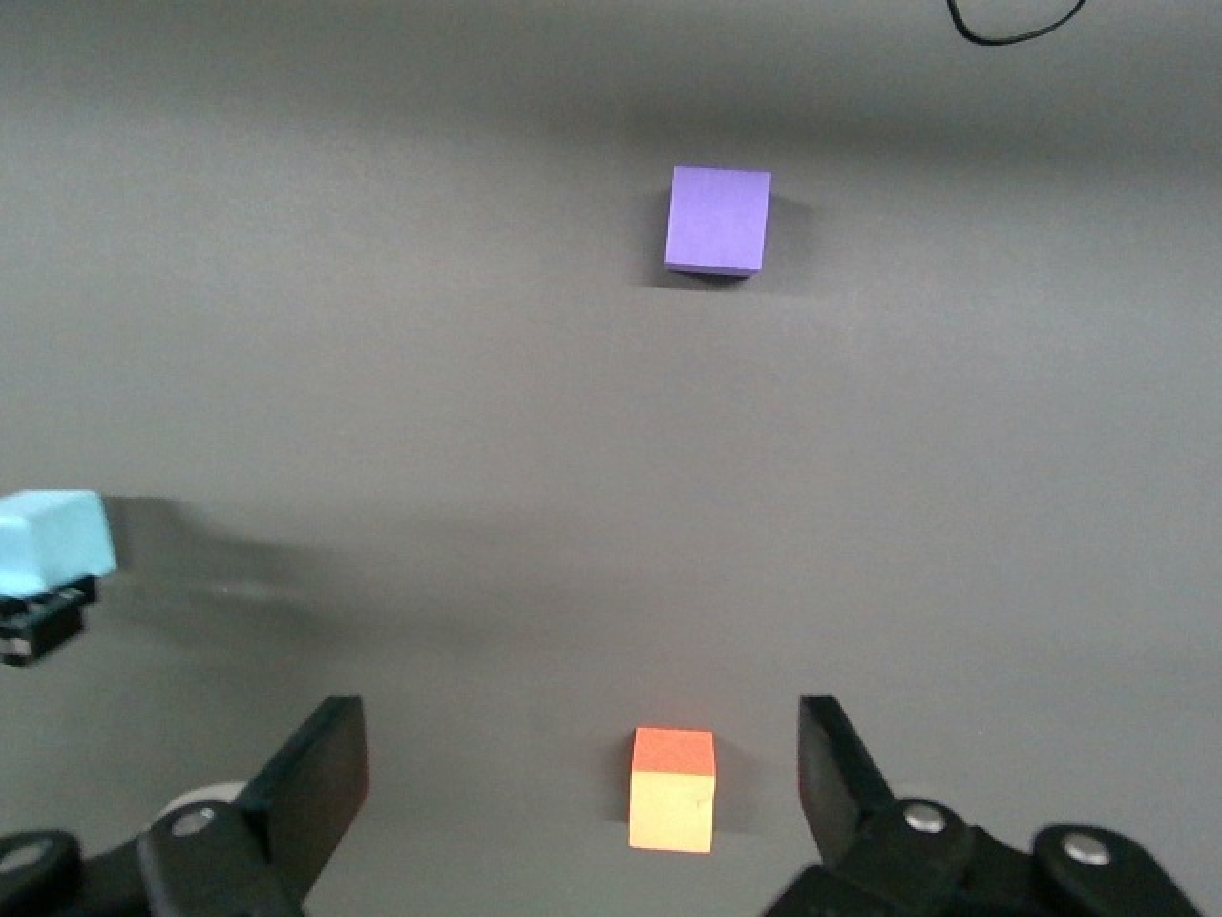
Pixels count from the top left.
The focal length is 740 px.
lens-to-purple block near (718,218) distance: 46 cm
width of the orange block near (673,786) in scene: 6 cm
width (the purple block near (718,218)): 6 cm
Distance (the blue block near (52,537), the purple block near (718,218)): 49 cm
